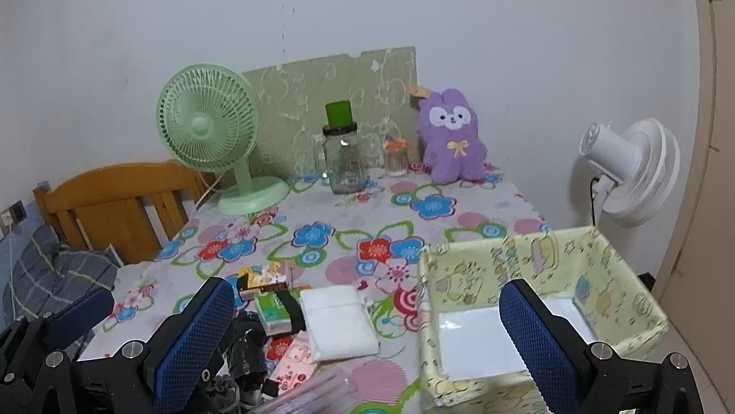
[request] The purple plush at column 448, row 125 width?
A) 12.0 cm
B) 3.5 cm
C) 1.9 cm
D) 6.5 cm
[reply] A
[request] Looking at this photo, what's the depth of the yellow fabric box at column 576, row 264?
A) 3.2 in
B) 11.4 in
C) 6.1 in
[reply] B
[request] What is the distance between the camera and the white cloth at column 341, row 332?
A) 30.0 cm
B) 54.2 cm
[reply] A
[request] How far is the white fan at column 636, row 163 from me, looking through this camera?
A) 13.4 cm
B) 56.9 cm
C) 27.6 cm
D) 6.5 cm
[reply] B
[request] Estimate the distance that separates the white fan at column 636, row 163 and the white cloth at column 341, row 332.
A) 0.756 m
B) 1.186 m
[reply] A
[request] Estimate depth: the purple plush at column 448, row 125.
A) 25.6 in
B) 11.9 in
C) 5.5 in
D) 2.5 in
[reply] A
